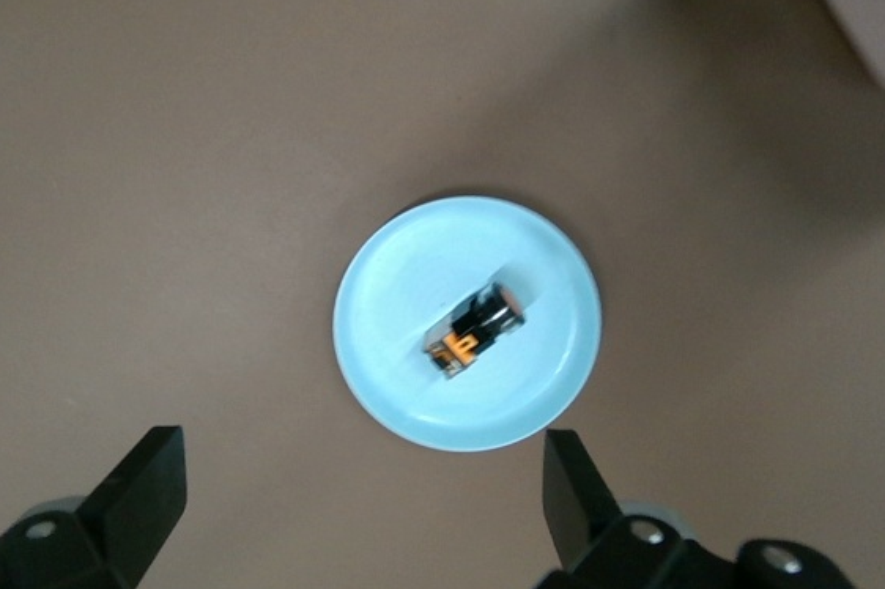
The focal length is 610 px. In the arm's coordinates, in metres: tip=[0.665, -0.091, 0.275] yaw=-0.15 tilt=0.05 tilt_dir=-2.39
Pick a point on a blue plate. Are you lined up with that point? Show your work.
Blue plate: at (446, 248)
Going straight down, the gripper lands at: (401, 270)
Error right in the picture ≈ 0.032 m
Error up in the picture ≈ 0.016 m
Picture right, in the arm's axes = (cos(yaw), sin(yaw)) = (cos(-0.15), sin(-0.15)) = (0.989, -0.149)
Picture up, in the arm's axes = (-sin(yaw), cos(yaw)) = (0.149, 0.989)
Move = error right × picture right + error up × picture up = 0.032 × (0.989, -0.149) + 0.016 × (0.149, 0.989) = (0.034, 0.011) m
Target = tip + move = (0.665, -0.091) + (0.034, 0.011) = (0.699, -0.080) m
Length of the move = √(0.034² + 0.011²) = 0.036 m
Lined up (within 0.02 m)? 0.036 ≥ 0.02, so no
